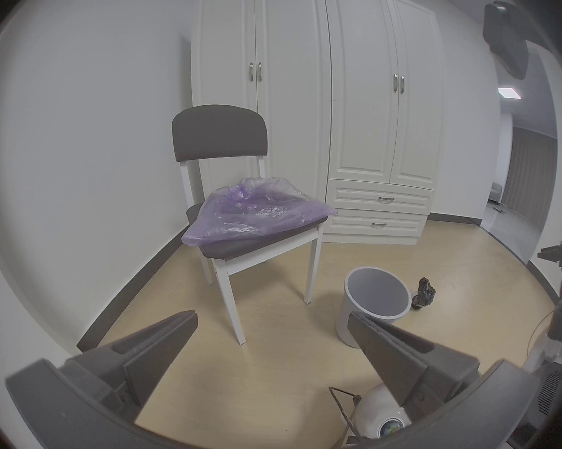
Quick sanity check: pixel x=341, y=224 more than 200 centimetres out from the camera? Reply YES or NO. NO
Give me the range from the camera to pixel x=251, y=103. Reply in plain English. Pixel x=251, y=103 has a depth from the camera of 79 centimetres.
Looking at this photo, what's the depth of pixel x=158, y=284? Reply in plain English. The camera sees pixel x=158, y=284 at a depth of 75 centimetres.
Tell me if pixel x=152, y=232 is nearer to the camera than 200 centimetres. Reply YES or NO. YES
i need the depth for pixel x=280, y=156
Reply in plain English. The distance between the lens and pixel x=280, y=156 is 92 centimetres.
